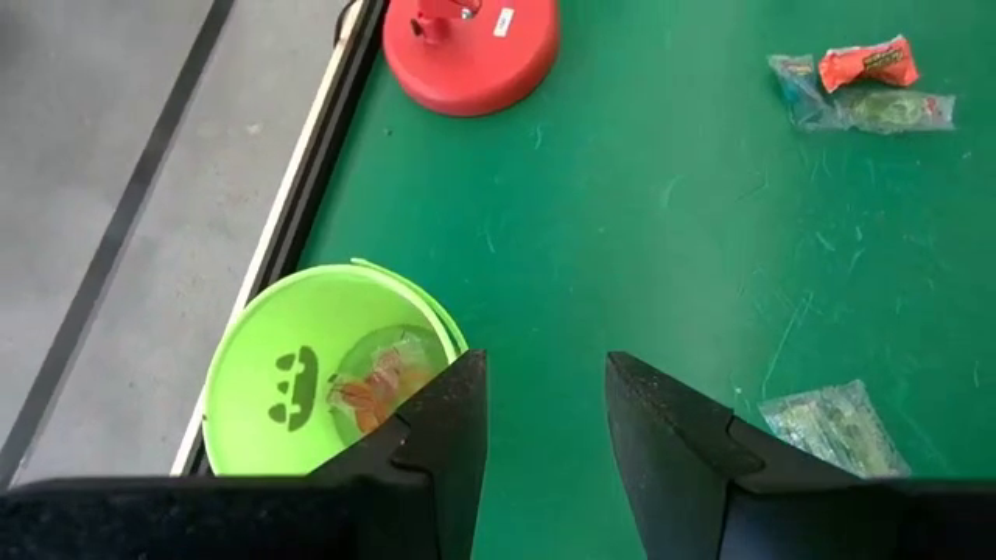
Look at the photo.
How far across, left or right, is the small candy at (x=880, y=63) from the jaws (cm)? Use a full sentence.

The lateral move that lines the hand up with the small candy at (x=880, y=63) is 26 cm to the right.

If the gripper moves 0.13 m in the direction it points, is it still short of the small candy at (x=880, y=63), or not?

Yes.

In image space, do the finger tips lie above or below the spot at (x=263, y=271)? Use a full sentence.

In the camera image, the finger tips are below the spot at (x=263, y=271).

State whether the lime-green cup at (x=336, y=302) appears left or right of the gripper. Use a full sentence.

From the hand's current position, the lime-green cup at (x=336, y=302) is to the left.

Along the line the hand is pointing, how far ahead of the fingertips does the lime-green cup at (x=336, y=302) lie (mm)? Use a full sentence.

Counting only the direction the gripper points, the lime-green cup at (x=336, y=302) is ahead of the jaw tips by 205 mm.

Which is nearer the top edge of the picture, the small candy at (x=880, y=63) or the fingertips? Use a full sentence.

The small candy at (x=880, y=63) is closer to the top edge than the fingertips.

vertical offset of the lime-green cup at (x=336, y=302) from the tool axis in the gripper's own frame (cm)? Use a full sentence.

In the gripper's frame, the vertical correction needed to align with the lime-green cup at (x=336, y=302) is 7 cm down.

